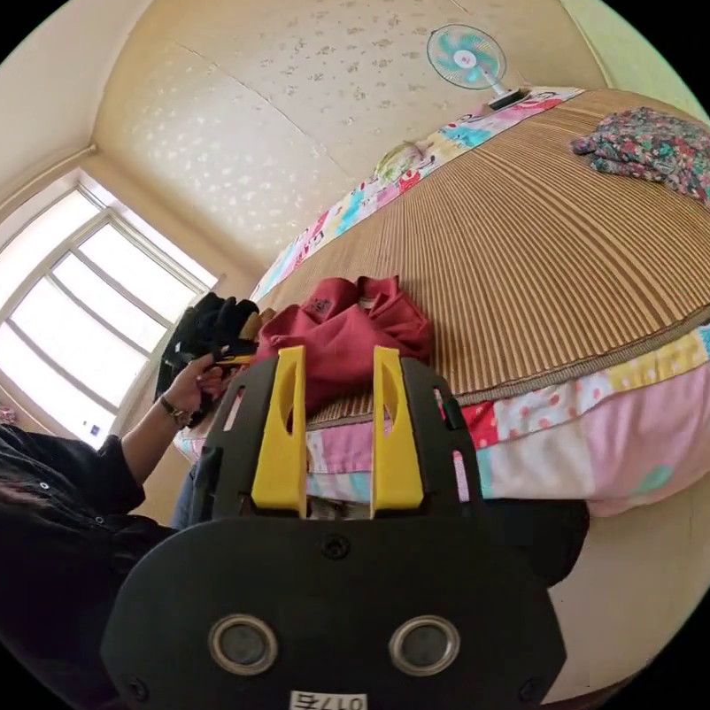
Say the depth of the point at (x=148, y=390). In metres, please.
Maybe 1.416 metres.
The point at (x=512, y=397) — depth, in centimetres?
The depth is 19.8 centimetres.
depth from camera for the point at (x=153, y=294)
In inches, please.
63.4 inches.
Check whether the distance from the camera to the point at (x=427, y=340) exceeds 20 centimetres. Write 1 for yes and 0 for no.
1
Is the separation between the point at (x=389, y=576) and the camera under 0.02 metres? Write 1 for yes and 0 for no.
0
